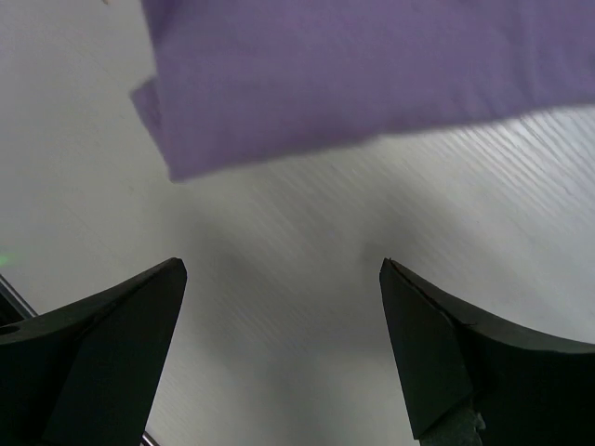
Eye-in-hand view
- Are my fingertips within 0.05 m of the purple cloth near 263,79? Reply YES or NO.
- NO
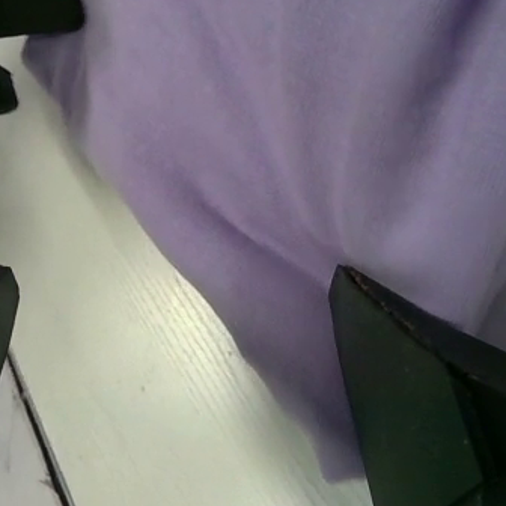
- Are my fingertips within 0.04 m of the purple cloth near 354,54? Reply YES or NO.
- NO
